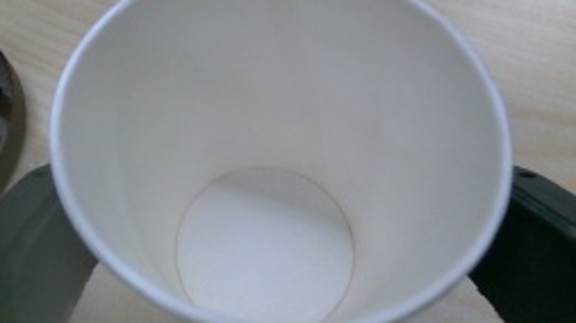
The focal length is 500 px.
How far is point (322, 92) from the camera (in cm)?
10.3
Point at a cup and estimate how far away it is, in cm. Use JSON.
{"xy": [281, 137], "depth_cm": 13.2}
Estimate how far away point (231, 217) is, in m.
0.149
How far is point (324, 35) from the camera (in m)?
0.091
